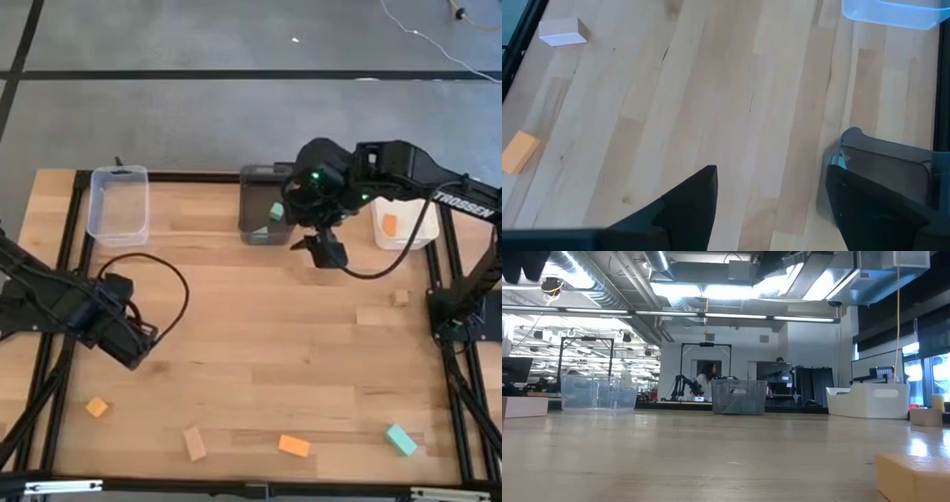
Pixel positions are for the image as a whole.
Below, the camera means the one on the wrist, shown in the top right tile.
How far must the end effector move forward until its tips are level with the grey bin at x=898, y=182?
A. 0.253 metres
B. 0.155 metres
A

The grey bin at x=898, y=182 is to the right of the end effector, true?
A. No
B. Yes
B

